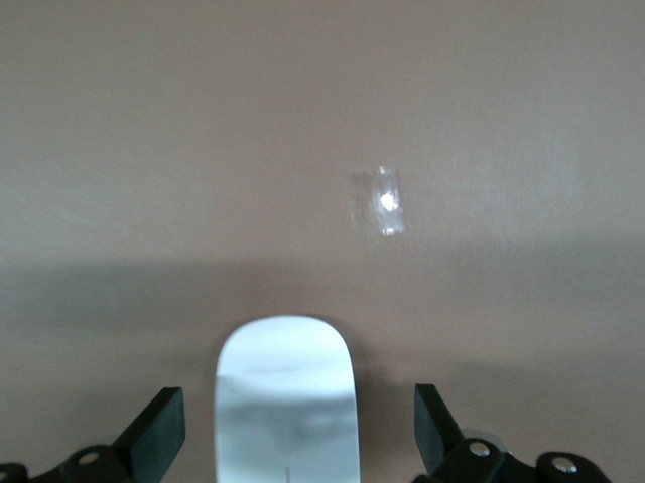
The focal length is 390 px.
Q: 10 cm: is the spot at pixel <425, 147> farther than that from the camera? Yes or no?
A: Yes.
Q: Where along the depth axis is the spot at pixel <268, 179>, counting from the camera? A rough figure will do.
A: 17 cm.
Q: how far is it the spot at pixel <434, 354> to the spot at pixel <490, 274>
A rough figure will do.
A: 4 cm.
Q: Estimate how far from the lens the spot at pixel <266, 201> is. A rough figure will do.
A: 17 cm.
